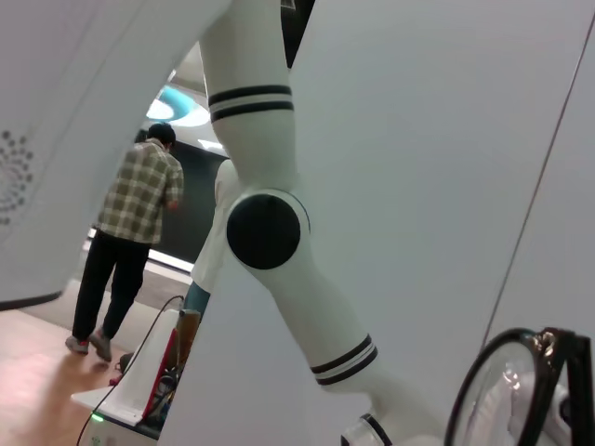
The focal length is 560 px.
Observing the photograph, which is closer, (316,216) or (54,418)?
(316,216)

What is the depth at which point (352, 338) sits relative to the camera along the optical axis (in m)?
0.438

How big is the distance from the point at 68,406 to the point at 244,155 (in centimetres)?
200.8

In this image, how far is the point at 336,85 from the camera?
75.8cm

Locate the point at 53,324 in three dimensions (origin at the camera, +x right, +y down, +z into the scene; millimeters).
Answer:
(-1294, 515, 2937)

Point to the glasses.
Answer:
(521, 391)

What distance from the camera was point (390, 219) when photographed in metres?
0.733

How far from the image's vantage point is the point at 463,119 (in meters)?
0.740

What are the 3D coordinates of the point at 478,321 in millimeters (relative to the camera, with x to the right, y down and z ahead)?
(220, 122, 715)

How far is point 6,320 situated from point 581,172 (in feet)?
9.179

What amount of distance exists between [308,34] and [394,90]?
14.1cm

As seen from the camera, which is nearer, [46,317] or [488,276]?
[488,276]

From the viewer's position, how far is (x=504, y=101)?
0.737 meters

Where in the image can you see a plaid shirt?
(138, 196)

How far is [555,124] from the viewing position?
0.730 meters

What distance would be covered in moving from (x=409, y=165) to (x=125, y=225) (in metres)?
2.165

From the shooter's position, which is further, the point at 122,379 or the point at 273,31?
the point at 122,379

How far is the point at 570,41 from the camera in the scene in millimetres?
736

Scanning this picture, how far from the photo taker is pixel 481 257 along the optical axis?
72.0 cm

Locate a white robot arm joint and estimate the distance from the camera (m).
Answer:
(271,233), 0.398 m
